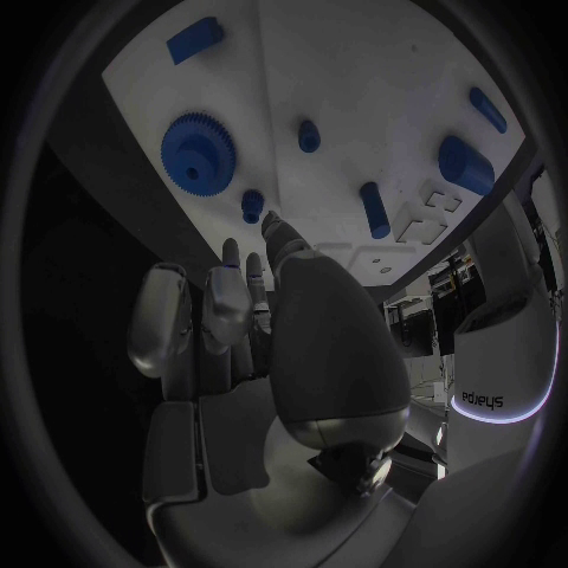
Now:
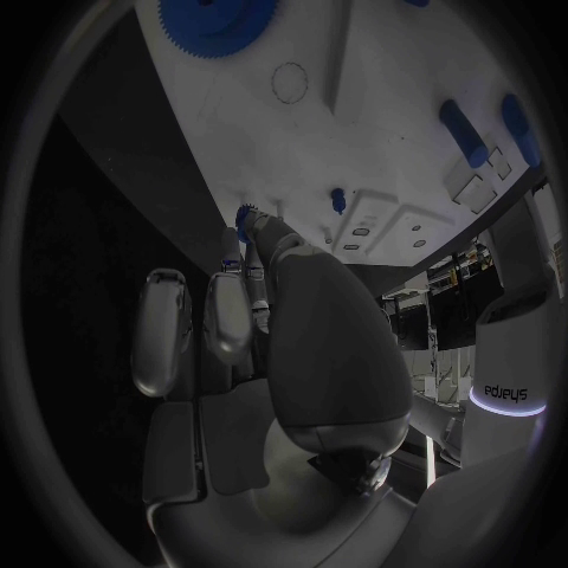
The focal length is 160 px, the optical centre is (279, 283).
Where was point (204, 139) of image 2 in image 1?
[206, 227]
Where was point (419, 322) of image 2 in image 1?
[422, 328]
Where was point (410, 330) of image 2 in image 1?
[414, 337]
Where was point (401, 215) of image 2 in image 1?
[358, 255]
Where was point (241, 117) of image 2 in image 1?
[228, 217]
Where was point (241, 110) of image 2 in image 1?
[227, 214]
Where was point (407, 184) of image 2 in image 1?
[356, 234]
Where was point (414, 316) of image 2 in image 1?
[418, 323]
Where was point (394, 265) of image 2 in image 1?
[372, 286]
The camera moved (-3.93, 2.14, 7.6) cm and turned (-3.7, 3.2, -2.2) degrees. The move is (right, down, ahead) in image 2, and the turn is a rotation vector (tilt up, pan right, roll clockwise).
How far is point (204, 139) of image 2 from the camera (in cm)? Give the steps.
Match in image 1: (206, 227)
Lens distortion: too large to triangulate
Depth ≈ 10.0 cm
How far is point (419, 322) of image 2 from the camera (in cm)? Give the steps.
Match in image 1: (422, 328)
Lens distortion: too large to triangulate
Depth ≈ 107.4 cm
